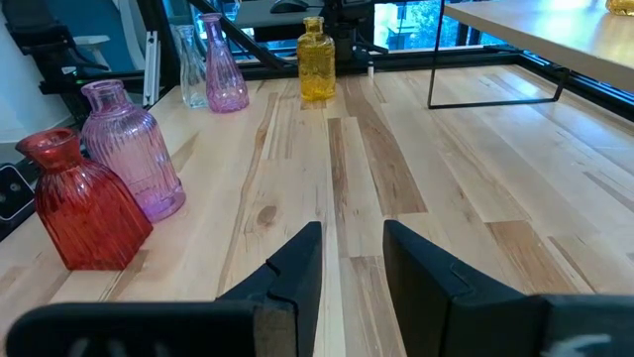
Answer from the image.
Input: How much does the wrist need to advance for the fingertips to be even with the ribbed pink vase at pixel (122, 135)?
Output: 17.1 centimeters
Input: fingertips to the red vase at pixel (97, 226), forward component along the approach axis only?
Output: 12.4 centimeters
Input: how far sideways is the red vase at pixel (97, 226) from the tool tip
Output: 18.7 centimeters to the left
Input: If I wanted my jaws lined up with the ribbed pink vase at pixel (122, 135), how far would I slide sideways?
Output: 18.1 centimeters to the left
